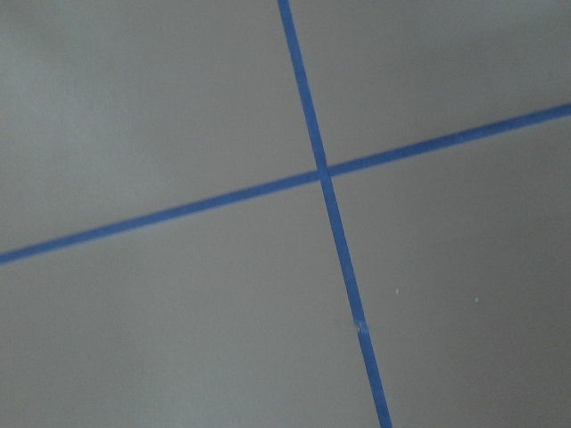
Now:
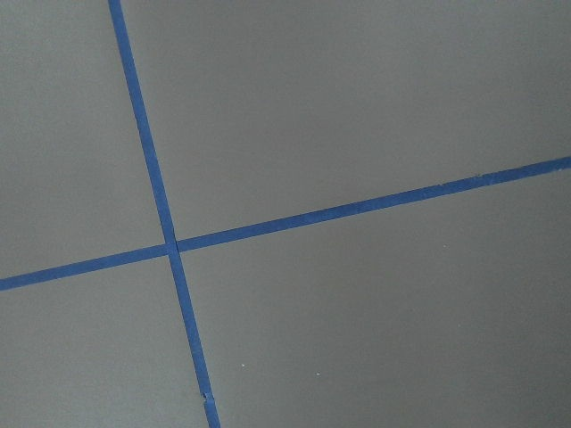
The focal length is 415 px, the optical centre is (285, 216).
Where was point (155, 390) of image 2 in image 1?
[308, 319]
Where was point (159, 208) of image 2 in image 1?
[310, 136]
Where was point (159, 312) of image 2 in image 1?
[311, 238]
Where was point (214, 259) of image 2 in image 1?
[365, 183]
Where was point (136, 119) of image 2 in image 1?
[288, 55]
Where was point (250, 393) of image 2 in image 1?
[406, 321]
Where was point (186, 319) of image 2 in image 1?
[338, 244]
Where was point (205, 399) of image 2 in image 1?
[359, 329]
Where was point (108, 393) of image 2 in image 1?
[261, 322]
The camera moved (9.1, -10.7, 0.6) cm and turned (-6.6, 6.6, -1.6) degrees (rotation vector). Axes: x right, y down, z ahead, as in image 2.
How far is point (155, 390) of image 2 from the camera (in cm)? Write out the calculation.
Match in image 1: (308, 319)
Lens distortion: small
Without the rotation = (308, 319) rotated by (6.6, -6.6, 1.6) degrees = (258, 269)
Parallax in y = 269 - 390 = -121 px
Pixels from centre = 269 - 216 = 53 px
Depth = (focal length * move down - pixels from centre * move ahead) / parallax = (415 * (-10.7) - 53 * 0.6) / (-121) = (-4440.5 - 31.8) / (-121) = -4472.3 / (-121) = 37.0 cm
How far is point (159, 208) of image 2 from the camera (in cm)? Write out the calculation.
Match in image 1: (310, 136)
Lens distortion: small
Without the rotation = (310, 136) rotated by (6.6, -6.6, 1.6) degrees = (265, 85)
Parallax in y = 85 - 208 = -123 px
Pixels from centre = 85 - 216 = -131 px
Depth = (focal length * move down - pixels from centre * move ahead) / parallax = (415 * (-10.7) - (-131) * 0.6) / (-123) = (-4440.5 - (-78.6)) / (-123) = -4361.9 / (-123) = 35.5 cm
